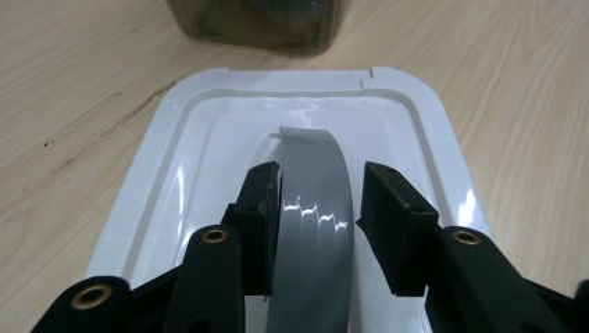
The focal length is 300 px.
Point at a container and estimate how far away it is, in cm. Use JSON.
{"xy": [291, 27], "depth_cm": 20.0}
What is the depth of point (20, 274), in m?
0.140
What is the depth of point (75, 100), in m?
0.205
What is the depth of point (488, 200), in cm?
15.2
